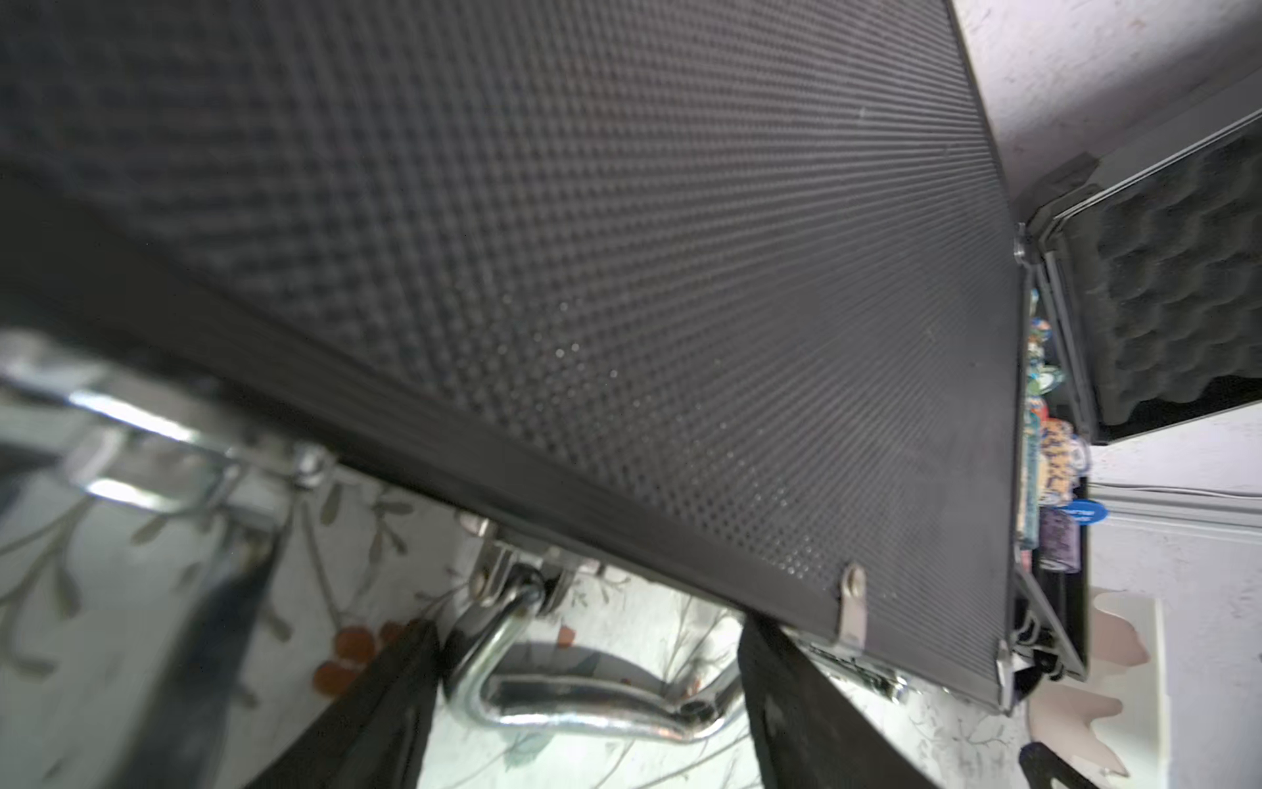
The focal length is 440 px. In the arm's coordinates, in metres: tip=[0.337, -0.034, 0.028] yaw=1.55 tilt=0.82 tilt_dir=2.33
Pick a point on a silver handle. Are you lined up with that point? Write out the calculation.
Silver handle: at (587, 710)
Where the gripper would land if lowered vertically: (553, 610)
Offset right in the picture ≈ 0.012 m
Offset up in the picture ≈ -0.027 m
Picture right, in the arm's axes = (cos(yaw), sin(yaw)) = (cos(1.55), sin(1.55)) = (0.021, 1.000)
Picture up, in the arm's axes = (-sin(yaw), cos(yaw)) = (-1.000, 0.021)
Move = offset right × picture right + offset up × picture up = 0.012 × (0.021, 1.000) + (-0.027) × (-1.000, 0.021) = (0.027, 0.011) m
Goal = tip + move = (0.337, -0.034) + (0.027, 0.011) = (0.364, -0.023) m
Distance to move = √(0.027² + 0.011²) = 0.029 m
Lined up (within 0.02 m)? 0.029 ≥ 0.02, so no
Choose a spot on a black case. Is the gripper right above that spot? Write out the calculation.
Black case: at (616, 273)
Where the gripper would land if lowered vertically: (553, 610)
Offset right in the picture ≈ -0.022 m (measured parallel to the ground, though from here the point appears right of the landing spot)
Offset up in the picture ≈ 0.063 m
Picture right, in the arm's axes = (cos(yaw), sin(yaw)) = (cos(1.55), sin(1.55)) = (0.021, 1.000)
Picture up, in the arm's axes = (-sin(yaw), cos(yaw)) = (-1.000, 0.021)
Move = offset right × picture right + offset up × picture up = -0.022 × (0.021, 1.000) + 0.063 × (-1.000, 0.021) = (-0.063, -0.021) m
Goal = tip + move = (0.337, -0.034) + (-0.063, -0.021) = (0.274, -0.055) m
Distance to move = √((-0.063)² + (-0.021)²) = 0.066 m
Lined up (within 0.02 m)? 0.066 ≥ 0.02, so no
